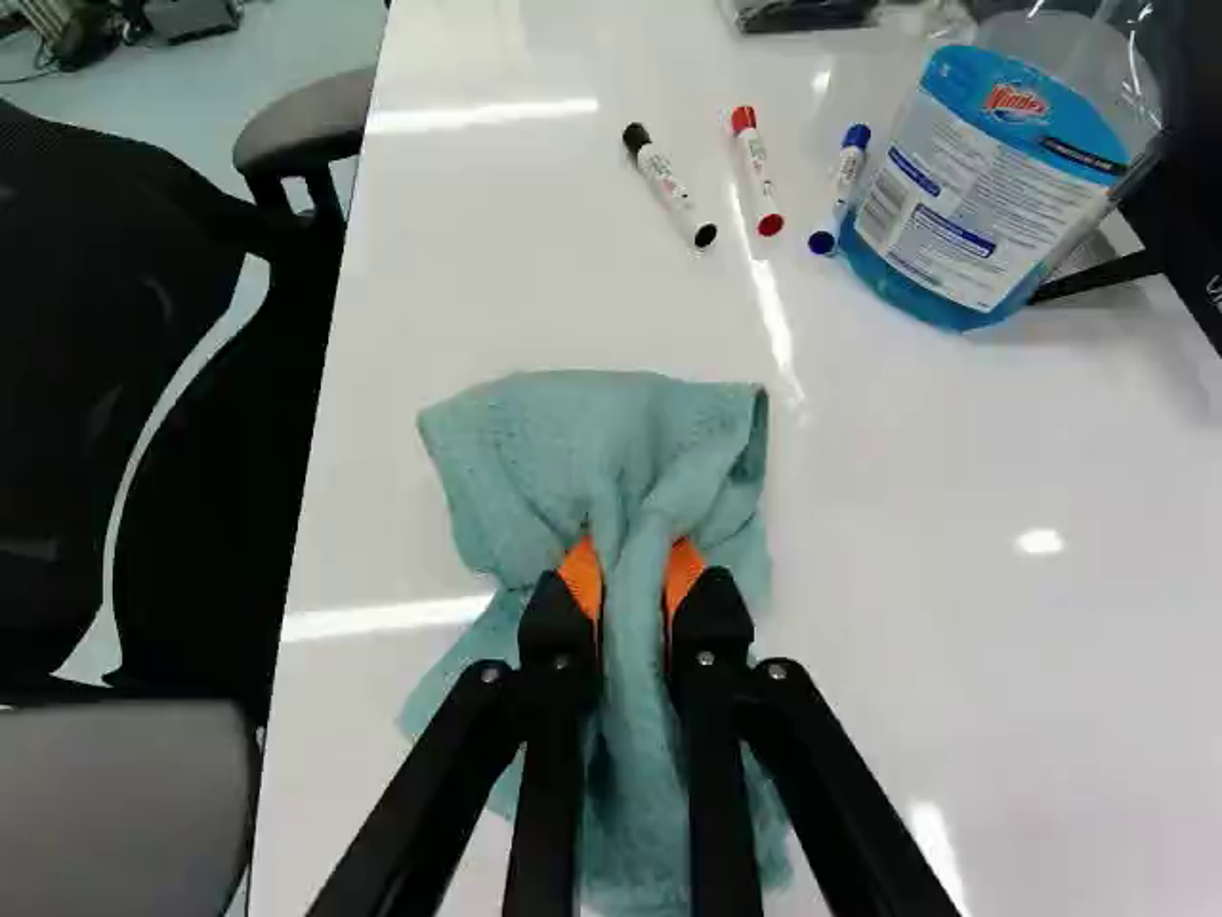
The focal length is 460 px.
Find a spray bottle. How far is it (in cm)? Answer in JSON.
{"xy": [984, 182], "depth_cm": 20.1}
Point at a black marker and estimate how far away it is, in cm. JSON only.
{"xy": [671, 186], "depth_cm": 30.2}
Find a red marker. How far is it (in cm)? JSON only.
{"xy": [758, 172], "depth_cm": 30.5}
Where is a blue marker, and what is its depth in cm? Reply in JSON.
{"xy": [841, 186], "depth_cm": 29.7}
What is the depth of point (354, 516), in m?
0.23
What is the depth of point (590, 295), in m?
0.28
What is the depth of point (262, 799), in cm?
18.4
